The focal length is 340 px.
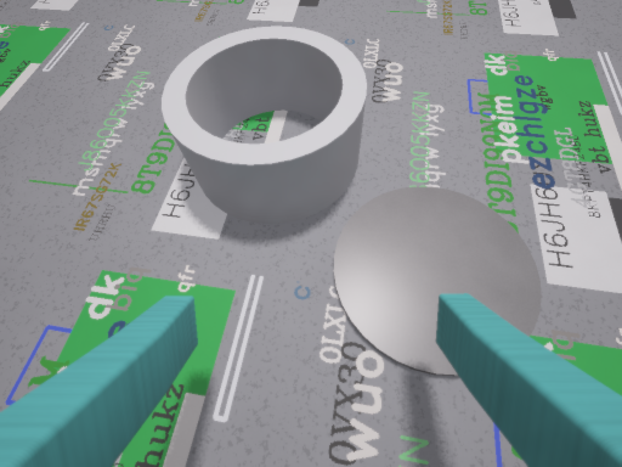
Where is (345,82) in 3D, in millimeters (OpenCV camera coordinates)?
(17, -72, 162)

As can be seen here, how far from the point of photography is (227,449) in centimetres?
13.2

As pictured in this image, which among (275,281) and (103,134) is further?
(103,134)

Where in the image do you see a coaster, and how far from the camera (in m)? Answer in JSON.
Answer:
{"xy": [424, 263], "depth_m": 0.162}

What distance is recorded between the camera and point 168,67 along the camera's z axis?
0.824ft

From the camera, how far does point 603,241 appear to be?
16.8 cm

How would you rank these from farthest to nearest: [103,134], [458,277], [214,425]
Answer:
[103,134]
[458,277]
[214,425]

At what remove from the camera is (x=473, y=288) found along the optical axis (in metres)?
0.155

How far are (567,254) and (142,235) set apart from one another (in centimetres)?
21.7

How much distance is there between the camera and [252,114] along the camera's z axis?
22.1 cm

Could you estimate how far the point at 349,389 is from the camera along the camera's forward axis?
14.0cm

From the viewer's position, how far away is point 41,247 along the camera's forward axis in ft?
0.592

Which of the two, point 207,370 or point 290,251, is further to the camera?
point 290,251

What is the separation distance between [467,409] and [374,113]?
0.559 feet

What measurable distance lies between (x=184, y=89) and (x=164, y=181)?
0.058 metres

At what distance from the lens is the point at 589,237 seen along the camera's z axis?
169 mm

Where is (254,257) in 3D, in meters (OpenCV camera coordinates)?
(-0.029, 0.012, 0.172)

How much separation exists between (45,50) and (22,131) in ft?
0.301
